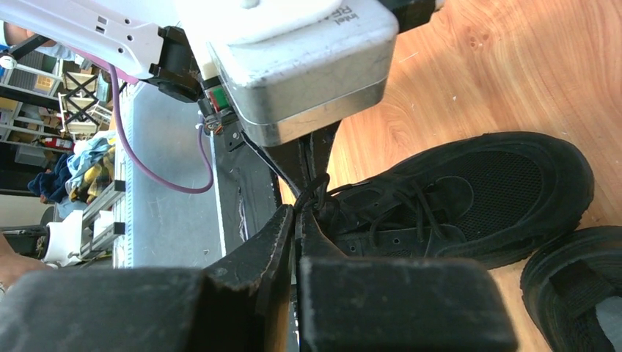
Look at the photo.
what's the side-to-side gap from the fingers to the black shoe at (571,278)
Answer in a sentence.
The side-to-side move that centers the gripper on the black shoe at (571,278) is 0.132 m right.
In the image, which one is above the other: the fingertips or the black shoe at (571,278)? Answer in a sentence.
The fingertips appear above the black shoe at (571,278) in the image.
